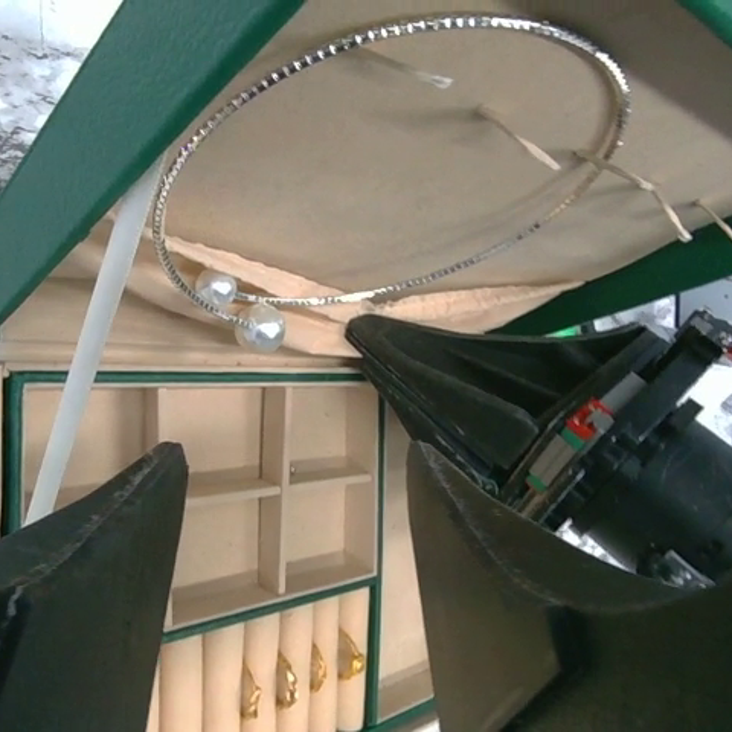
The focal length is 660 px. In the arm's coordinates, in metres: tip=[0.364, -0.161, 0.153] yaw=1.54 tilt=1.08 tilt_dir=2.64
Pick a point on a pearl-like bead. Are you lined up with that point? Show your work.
Pearl-like bead: pixel (214, 285)
Spot straight below the gripper: (118, 436)
Offset right in the image ≈ 0.007 m
Offset up in the image ≈ 0.045 m
Image right, in the arm's axes = (cos(yaw), sin(yaw)) = (cos(1.54), sin(1.54)) = (0.031, 1.000)
Image up, in the arm's axes = (-sin(yaw), cos(yaw)) = (-1.000, 0.031)
Move = offset right × image right + offset up × image up = 0.007 × (0.031, 1.000) + 0.045 × (-1.000, 0.031) = (-0.045, 0.008) m
New position = tip + move = (0.364, -0.161) + (-0.045, 0.008) = (0.319, -0.153) m
Length of the move = √((-0.045)² + 0.008²) = 0.046 m
Lined up (within 0.02 m)? 0.046 ≥ 0.02, so no
